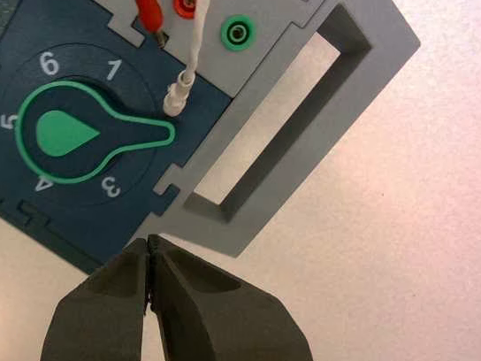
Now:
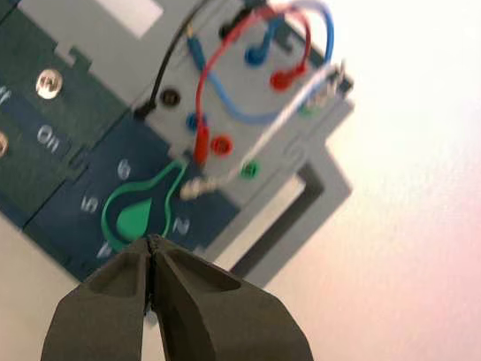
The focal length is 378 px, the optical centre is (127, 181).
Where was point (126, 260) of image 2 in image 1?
on the gripper
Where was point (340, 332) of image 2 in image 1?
[401, 251]
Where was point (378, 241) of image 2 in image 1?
[461, 125]
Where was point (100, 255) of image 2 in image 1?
[37, 191]
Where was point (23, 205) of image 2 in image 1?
out of view
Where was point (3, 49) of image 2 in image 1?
out of view
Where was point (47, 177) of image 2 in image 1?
out of view
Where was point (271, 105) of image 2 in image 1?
out of view
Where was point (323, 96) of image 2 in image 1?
out of view
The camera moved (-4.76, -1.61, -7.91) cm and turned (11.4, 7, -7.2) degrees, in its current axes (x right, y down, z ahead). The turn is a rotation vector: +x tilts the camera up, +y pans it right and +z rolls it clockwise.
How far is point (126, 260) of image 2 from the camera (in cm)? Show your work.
In image 1: it moves with the camera, so can't triangulate
Estimated depth: about 11.0 cm
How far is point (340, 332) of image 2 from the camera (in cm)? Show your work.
In image 1: (401, 251)
Lens distortion: small
Without the rotation = (401, 251) rotated by (-11.4, -7, 7.2) degrees = (336, 355)
Disparity in y = 355 - 332 = 23 px
Pixels from centre = 355 - 181 = 174 px
Depth = (focal length * move down - pixels from centre * move ahead) / disparity = (378 * (-1.61) - 174 * (-7.91)) / 23 = (-608.58 - (-1376.34)) / 23 = 767.76 / 23 = 33.4 cm
